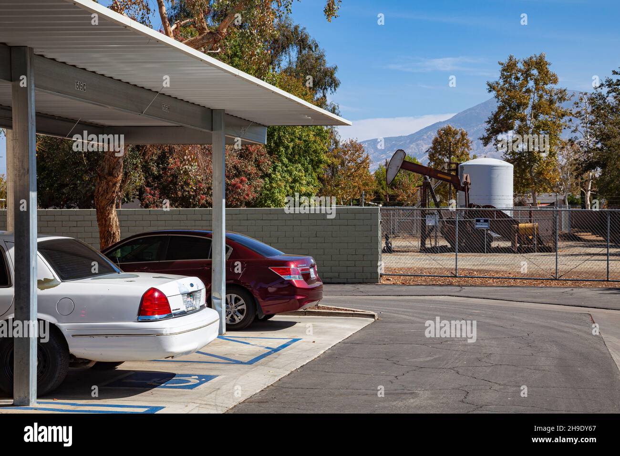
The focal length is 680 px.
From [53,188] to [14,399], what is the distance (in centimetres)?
2208

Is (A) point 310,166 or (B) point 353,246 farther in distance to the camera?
(A) point 310,166

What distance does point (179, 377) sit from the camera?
8.39 metres

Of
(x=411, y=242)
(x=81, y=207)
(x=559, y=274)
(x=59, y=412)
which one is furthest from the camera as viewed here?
(x=411, y=242)

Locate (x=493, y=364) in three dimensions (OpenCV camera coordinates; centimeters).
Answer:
(250, 186, 920)

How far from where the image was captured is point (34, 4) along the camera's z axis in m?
5.68

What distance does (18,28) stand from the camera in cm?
629

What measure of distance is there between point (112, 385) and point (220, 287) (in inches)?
136

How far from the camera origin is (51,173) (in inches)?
1070

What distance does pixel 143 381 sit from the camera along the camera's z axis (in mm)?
8156

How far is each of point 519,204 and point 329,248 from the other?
128ft

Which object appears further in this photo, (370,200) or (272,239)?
(370,200)

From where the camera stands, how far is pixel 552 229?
122 ft

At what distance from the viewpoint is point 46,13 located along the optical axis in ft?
19.5

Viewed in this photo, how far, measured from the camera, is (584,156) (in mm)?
54969

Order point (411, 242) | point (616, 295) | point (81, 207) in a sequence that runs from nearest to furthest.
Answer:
1. point (616, 295)
2. point (81, 207)
3. point (411, 242)

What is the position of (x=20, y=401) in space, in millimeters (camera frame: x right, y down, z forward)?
(-2903, 1745, 6777)

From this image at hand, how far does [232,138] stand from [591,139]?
2187 inches

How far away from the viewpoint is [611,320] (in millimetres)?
13578

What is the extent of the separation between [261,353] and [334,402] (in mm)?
2804

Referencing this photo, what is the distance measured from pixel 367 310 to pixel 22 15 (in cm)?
995

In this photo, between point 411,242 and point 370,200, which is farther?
point 370,200

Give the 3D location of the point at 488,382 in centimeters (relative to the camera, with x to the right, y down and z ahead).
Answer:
(214, 185, 809)
